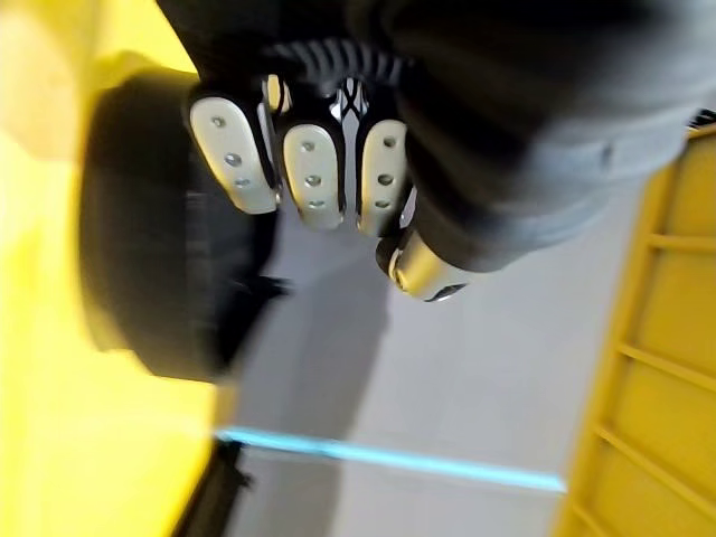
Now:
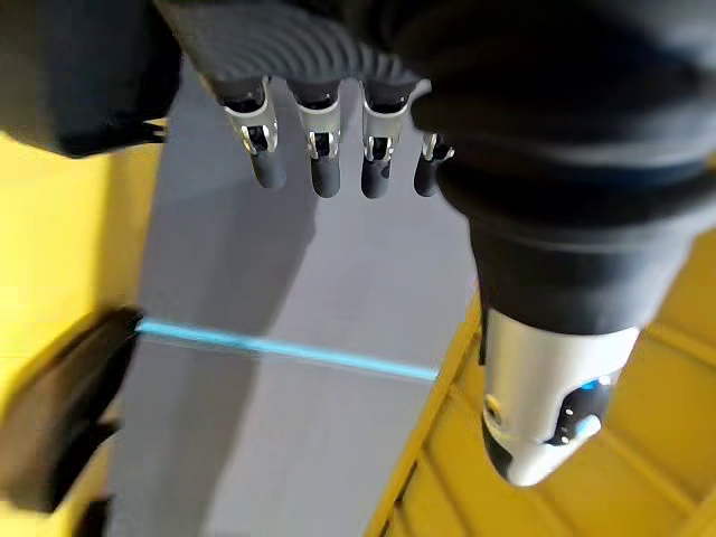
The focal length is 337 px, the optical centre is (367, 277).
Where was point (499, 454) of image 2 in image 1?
on the gripper
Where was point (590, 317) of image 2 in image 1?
on the gripper
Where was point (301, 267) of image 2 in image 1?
[379, 366]
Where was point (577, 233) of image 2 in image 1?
on the gripper
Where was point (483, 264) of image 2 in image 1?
on the gripper
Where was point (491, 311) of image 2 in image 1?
on the gripper
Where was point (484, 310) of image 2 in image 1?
on the gripper
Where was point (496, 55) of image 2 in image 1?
on the gripper
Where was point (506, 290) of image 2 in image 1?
on the gripper
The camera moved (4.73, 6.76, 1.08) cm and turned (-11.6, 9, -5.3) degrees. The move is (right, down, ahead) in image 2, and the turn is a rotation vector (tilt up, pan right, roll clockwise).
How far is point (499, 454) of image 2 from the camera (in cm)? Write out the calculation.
In image 1: it moves with the camera, so can't triangulate
Depth by eye: about 7.7 cm
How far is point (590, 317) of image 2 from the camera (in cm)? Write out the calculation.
In image 1: it moves with the camera, so can't triangulate
Depth by eye: about 5.5 cm
